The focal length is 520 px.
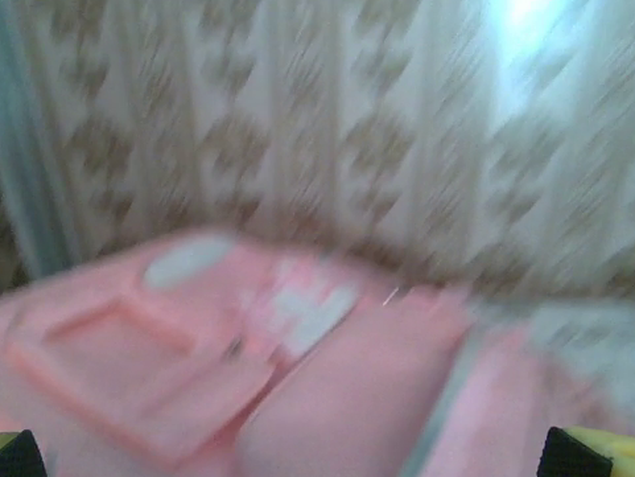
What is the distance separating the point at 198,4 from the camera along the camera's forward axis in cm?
46.4

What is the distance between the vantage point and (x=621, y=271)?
576mm

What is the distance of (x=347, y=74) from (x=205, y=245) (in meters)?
0.207

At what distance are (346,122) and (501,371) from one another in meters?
0.280

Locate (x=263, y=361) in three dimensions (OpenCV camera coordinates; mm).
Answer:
(-36, 82, 338)

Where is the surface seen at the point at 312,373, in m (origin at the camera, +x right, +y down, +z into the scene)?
(-0.004, 0.088, 0.331)

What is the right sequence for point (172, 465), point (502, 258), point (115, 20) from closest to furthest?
point (172, 465), point (115, 20), point (502, 258)

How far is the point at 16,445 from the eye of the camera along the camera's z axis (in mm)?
82

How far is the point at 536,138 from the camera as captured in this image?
51.5 centimetres

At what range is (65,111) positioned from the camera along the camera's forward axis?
50.7 centimetres

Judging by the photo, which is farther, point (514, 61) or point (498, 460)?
point (514, 61)

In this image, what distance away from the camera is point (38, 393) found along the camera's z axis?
0.275 meters

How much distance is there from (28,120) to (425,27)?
39.2 cm

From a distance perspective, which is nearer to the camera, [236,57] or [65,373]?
[65,373]

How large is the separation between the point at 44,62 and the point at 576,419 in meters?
0.539

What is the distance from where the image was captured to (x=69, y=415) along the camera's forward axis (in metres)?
0.265

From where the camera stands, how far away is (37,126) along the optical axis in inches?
20.02

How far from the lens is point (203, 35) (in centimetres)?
47.6

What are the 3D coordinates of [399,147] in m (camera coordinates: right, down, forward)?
(0.080, -0.089, 0.521)

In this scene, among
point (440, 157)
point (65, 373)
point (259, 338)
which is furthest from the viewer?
point (440, 157)

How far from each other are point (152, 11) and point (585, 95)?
0.405m

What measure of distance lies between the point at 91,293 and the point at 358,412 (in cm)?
20.9

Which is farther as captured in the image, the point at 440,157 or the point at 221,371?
the point at 440,157
